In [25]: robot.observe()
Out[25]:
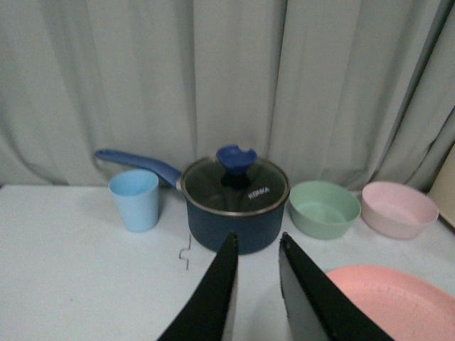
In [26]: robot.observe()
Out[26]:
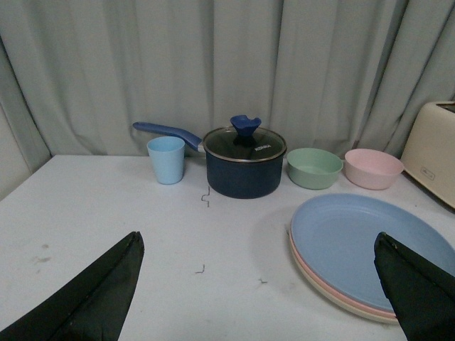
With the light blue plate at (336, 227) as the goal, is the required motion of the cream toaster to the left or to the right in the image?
left
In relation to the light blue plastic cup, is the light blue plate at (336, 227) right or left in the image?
right
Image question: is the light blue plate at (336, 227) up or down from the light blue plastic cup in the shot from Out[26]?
down
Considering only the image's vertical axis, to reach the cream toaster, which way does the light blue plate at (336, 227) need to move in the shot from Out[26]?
up
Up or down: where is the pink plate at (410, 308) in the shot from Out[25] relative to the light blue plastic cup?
down
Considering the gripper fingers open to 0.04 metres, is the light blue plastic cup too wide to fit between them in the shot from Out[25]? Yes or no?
Yes.
